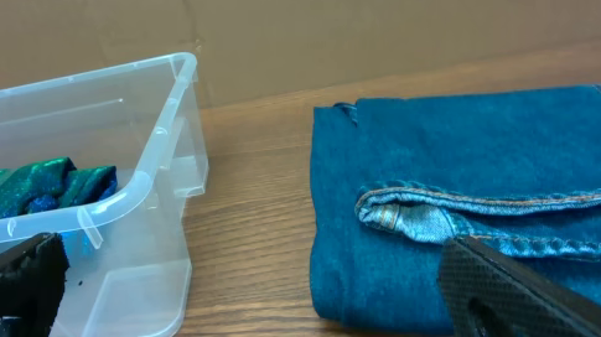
- What's the distance to the container at (x=113, y=115) from the camera position? Answer in a sentence.
- Along the camera's viewing axis, the container at (x=113, y=115) is 47.8 centimetres out.
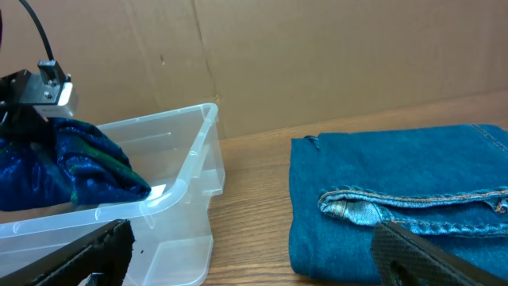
- What's the distance to the container at (x=168, y=140) from the camera position? Answer in a sentence.
- Along the camera's viewing axis, the container at (x=168, y=140) is 47.4 centimetres out.
